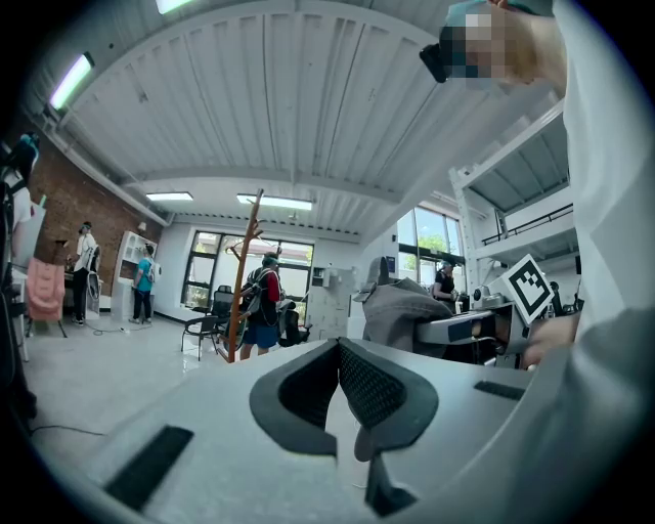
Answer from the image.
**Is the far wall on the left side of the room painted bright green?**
No, the wall on the left is brown brick.

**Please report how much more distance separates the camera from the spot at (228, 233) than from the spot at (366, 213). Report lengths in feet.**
Depth difference is 2.3 ft.

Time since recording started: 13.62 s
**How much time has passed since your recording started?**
13.62 seconds have passed since the recording started.

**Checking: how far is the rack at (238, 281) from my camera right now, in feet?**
That's 2.2 ft.

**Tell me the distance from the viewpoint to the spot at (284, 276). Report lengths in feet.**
Around 12.9 ft.

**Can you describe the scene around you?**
I'm in a bright, high-ceilinged indoor workspace with a pale floor, large windows and several people standing or working around the room. A dark two-jawed gripper is in front of me, and someone in a white top is close by on the right. There are also chairs, a wooden stand and metal shelving.

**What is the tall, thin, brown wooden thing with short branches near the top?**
A coat stand

